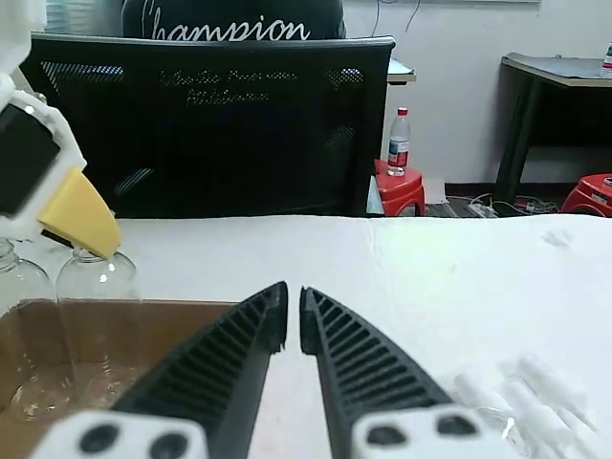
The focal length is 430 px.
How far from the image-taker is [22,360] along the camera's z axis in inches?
10.15

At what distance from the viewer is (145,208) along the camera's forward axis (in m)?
0.688

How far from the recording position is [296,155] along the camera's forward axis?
2.032 ft

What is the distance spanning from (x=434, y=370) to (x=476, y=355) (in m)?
0.037

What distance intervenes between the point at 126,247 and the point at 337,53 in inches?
11.84

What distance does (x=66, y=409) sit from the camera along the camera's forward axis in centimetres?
25.5

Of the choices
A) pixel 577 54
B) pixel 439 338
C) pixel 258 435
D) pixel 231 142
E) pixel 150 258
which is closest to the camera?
pixel 258 435

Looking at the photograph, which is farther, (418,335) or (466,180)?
(466,180)

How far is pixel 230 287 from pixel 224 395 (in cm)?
28.8

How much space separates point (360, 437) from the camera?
0.073 m

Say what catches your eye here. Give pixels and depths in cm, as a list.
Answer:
- black chair (210, 124): 57.2 cm
- held bottle (95, 316): 21.6 cm

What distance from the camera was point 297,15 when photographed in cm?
79.6

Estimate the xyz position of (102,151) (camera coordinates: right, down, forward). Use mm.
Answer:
(-303, -113, 622)

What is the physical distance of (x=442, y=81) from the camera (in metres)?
2.034

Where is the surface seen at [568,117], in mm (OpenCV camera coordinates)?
(1144, -508, 1948)

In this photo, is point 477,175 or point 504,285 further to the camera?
point 477,175

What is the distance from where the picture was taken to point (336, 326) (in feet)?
0.380

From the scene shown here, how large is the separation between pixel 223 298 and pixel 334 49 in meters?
0.294
